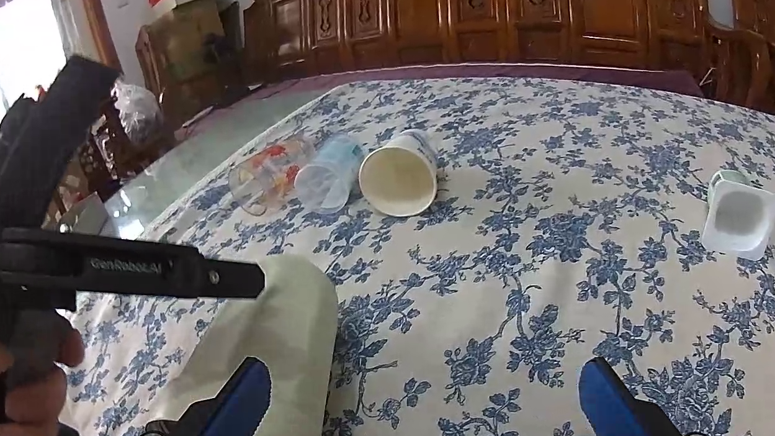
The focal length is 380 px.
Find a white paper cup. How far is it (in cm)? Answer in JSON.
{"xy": [397, 177], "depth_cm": 34.5}
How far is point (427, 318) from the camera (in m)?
0.262
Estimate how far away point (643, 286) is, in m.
0.246
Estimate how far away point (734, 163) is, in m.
0.344
